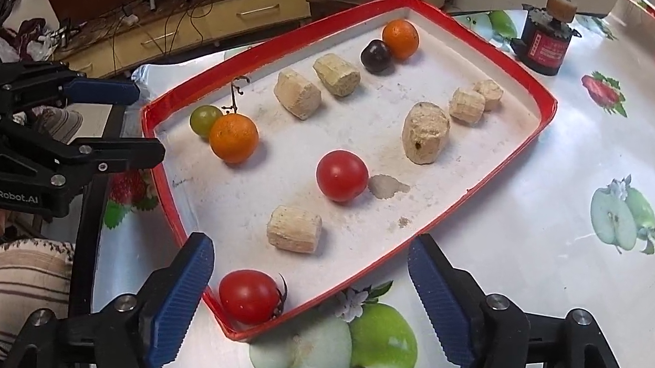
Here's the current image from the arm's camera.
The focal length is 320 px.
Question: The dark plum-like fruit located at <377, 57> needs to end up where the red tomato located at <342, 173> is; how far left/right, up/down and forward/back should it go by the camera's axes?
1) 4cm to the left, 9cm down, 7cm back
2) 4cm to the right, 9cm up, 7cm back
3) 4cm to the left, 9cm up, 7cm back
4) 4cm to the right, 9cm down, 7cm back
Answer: 1

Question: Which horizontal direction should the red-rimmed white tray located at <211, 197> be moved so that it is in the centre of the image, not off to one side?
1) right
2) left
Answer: 1

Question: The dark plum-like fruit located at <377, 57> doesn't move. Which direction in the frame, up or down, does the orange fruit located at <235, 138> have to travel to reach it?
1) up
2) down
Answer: 1

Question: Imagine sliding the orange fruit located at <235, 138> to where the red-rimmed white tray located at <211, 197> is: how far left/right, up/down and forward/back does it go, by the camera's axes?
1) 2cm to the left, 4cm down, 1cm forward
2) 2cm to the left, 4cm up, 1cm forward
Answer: 1

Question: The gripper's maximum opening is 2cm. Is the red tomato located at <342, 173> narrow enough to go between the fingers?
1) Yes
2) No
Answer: 2

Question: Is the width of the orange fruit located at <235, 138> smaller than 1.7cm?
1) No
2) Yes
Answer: 1

